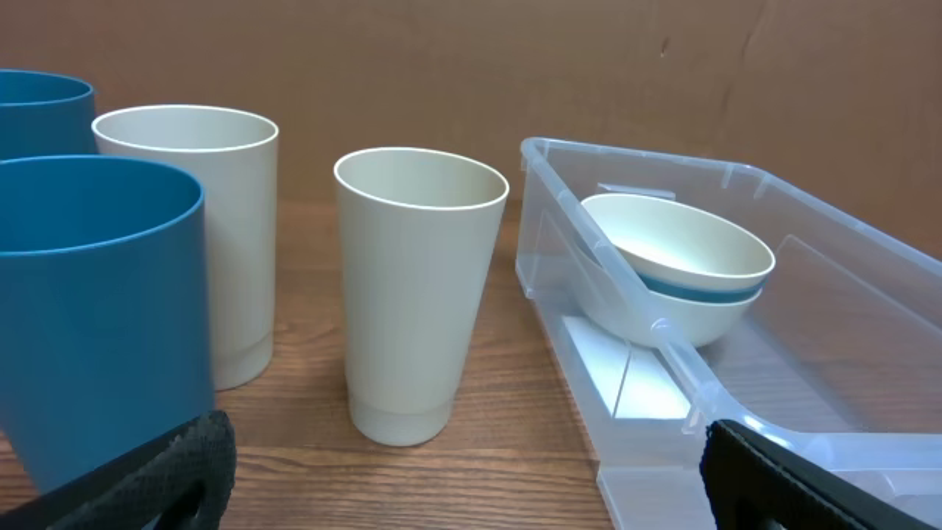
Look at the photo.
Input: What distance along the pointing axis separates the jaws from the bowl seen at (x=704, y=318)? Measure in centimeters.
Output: 24.6
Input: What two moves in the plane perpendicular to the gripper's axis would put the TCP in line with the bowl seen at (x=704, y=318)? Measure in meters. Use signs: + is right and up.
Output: [0.181, -0.128]
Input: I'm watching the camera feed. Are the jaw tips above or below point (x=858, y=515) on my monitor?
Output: above
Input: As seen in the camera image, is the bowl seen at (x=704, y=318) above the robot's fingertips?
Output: yes
